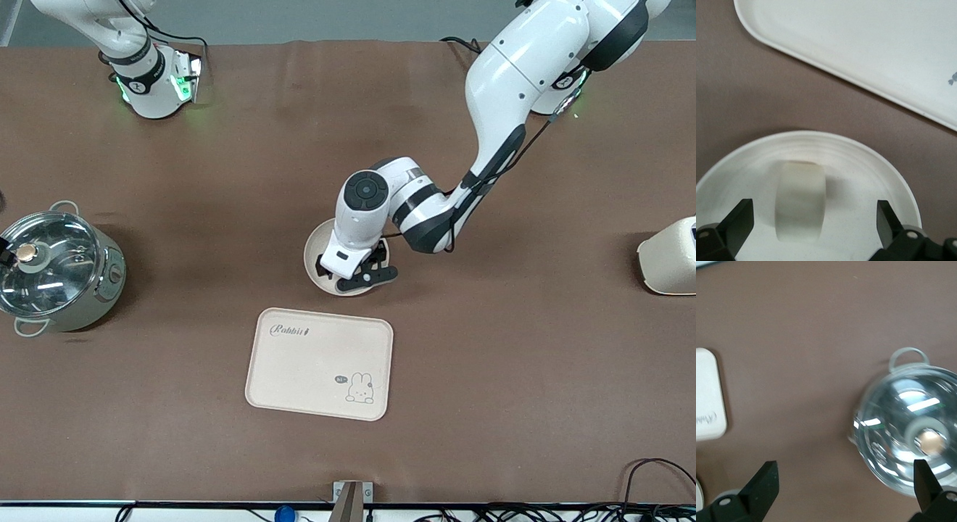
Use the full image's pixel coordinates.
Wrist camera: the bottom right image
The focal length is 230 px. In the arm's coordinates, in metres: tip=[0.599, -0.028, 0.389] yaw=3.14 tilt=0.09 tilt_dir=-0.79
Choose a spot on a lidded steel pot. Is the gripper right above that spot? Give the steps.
Lidded steel pot: at (928, 435)
Where the gripper would land: (864, 401)
Gap right in the picture ≈ 0.108 m
Gap up in the picture ≈ -0.046 m
Picture right, in the arm's axes = (cos(yaw), sin(yaw)) = (cos(3.14), sin(3.14)) = (-1.000, 0.002)
Picture up, in the arm's axes = (-sin(yaw), cos(yaw)) = (-0.002, -1.000)
Move = gap right × picture right + gap up × picture up = 0.108 × (-1.000, 0.002) + (-0.046) × (-0.002, -1.000) = (-0.108, 0.046) m
New position = tip + move = (0.599, -0.028) + (-0.108, 0.046) = (0.491, 0.018) m
Length of the move = √((-0.108)² + 0.046²) = 0.117 m
Lined up (within 0.02 m)? 0.117 ≥ 0.02, so no
